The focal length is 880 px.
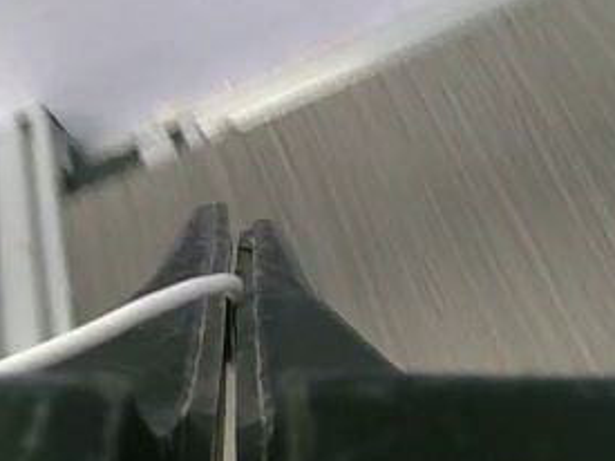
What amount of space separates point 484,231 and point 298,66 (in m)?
0.161

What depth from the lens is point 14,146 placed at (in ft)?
1.787

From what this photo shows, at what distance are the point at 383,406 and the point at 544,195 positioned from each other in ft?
1.333

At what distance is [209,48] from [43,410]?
1.732 ft

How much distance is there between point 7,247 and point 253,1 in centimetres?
20.8

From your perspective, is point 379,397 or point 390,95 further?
point 390,95

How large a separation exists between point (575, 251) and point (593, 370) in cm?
5.5

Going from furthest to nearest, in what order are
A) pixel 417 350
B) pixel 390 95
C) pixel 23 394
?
pixel 390 95 → pixel 417 350 → pixel 23 394

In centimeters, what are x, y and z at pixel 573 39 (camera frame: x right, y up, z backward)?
(13.9, 10.1, -46.0)

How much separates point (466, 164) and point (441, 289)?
0.068 metres

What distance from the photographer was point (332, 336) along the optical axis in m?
0.094

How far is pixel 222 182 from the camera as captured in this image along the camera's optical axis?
0.485 meters

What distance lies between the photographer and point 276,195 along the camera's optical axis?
47.0 centimetres

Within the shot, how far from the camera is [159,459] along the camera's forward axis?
47 mm

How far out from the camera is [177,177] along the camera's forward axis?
1.627ft

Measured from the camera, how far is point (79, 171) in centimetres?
53.7

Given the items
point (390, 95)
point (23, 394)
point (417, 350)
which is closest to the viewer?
point (23, 394)

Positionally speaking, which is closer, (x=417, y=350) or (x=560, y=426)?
(x=560, y=426)

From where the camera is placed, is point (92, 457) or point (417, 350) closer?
point (92, 457)

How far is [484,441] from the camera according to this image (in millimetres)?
35

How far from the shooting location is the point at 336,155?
47.0cm

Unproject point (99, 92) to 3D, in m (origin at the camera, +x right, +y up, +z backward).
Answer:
(-0.135, 0.089, -0.554)

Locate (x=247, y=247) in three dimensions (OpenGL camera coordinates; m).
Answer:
(-0.009, -0.002, -0.128)
